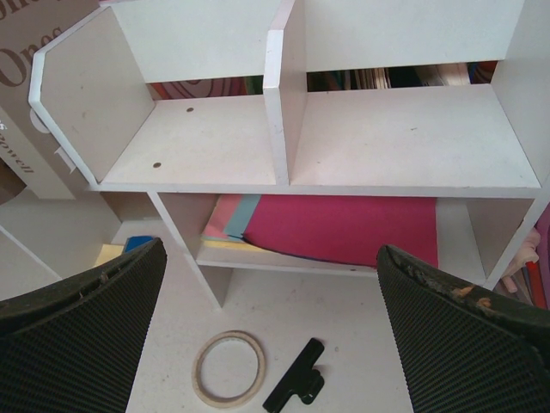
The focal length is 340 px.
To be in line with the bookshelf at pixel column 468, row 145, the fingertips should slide 16.1 centimeters to the right.
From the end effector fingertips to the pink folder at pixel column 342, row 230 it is 24.6 centimeters.
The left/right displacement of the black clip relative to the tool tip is 3.5 centimeters to the right.
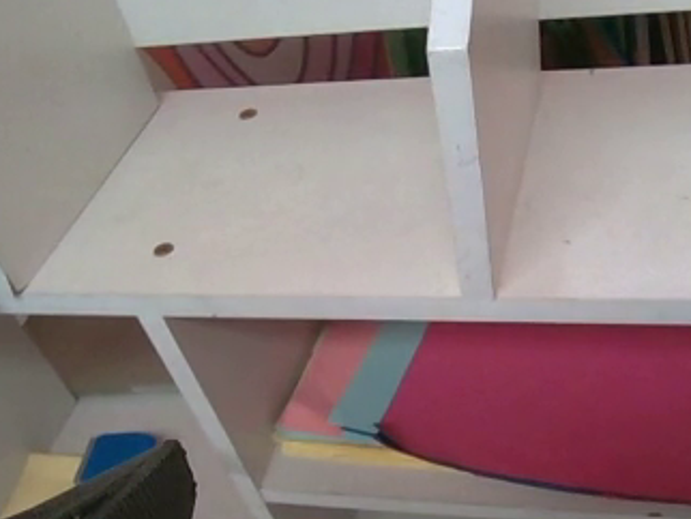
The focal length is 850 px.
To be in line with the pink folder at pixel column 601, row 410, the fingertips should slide 6.3 centimeters to the right.
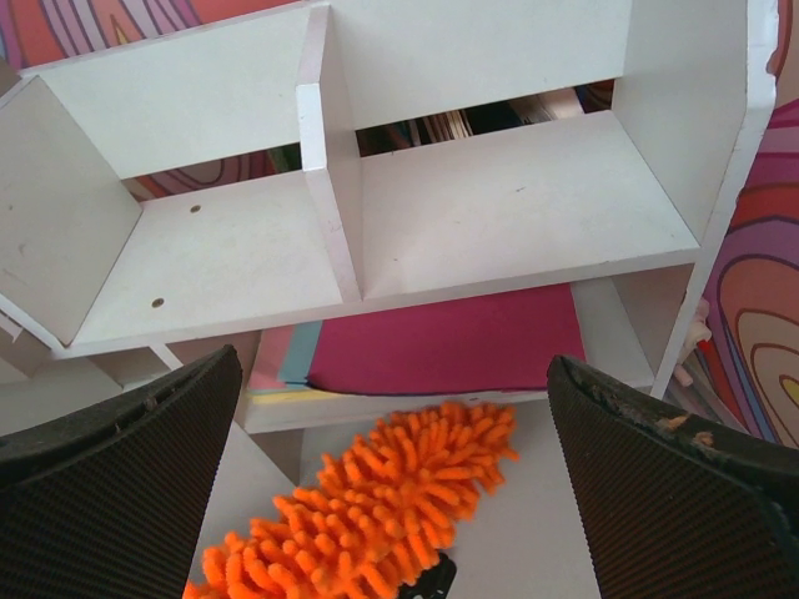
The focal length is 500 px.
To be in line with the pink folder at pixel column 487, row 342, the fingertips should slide 6.9 centimeters to the right.
